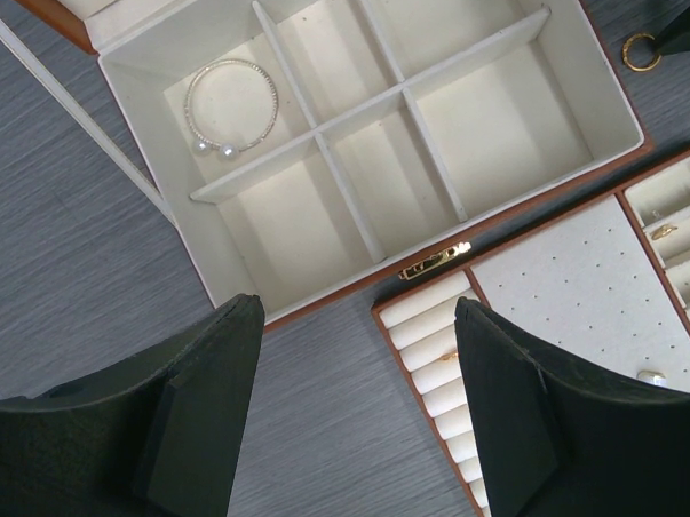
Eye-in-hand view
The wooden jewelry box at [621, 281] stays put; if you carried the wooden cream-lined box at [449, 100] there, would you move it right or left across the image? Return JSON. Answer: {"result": "right"}
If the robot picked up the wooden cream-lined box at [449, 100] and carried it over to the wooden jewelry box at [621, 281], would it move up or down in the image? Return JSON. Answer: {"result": "down"}
